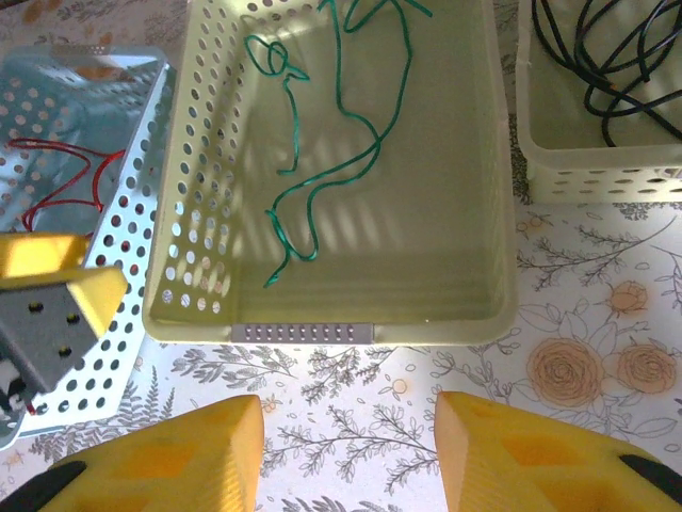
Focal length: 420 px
1. Give the 3D distance separating the spot at (275,451) and the spot at (374,400).
About 0.079 metres.
2. Which one's nearer, the spot at (128,339) or the spot at (374,400)?
The spot at (374,400).
3. Which has the lower depth value, the spot at (504,99) or the spot at (473,155)?
The spot at (504,99).
